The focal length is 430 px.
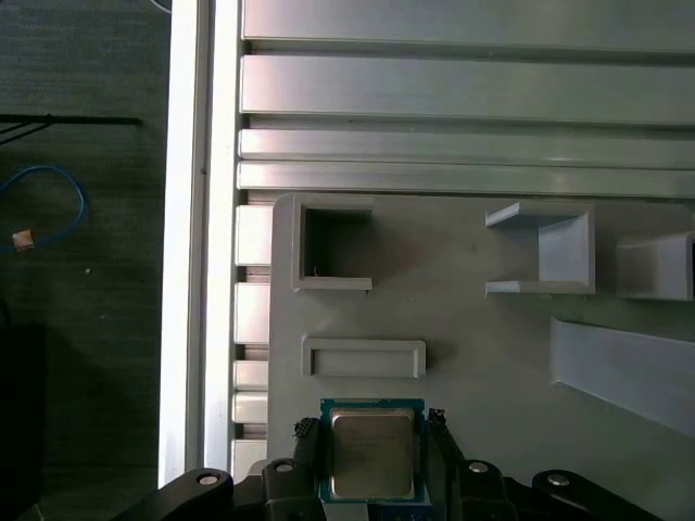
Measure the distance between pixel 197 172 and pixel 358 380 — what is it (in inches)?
5.33

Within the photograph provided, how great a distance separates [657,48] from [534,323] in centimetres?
16.5

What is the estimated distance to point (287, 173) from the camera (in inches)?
8.84

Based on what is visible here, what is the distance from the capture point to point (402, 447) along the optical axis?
151 mm

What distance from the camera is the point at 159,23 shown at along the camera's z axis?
1.095 meters

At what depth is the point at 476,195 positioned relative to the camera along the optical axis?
22.7 centimetres

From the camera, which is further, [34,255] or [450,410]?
[34,255]

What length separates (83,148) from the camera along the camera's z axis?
108.8 cm

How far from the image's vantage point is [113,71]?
1.095m

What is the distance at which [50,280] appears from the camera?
1.067m

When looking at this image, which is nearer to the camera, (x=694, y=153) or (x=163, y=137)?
(x=694, y=153)

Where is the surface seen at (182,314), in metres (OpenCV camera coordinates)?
(-0.084, 0.024, 0.220)

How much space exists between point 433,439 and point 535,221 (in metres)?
0.114

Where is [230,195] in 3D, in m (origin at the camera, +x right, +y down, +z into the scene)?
(-0.060, -0.037, 0.224)

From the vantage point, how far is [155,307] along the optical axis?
106.4 cm

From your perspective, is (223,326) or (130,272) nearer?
(223,326)

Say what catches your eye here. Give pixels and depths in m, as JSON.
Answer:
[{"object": "cpu", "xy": [370, 454], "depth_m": 0.151}, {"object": "grey holder", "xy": [364, 359], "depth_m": 0.205}]

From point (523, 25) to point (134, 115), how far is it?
43.27 inches
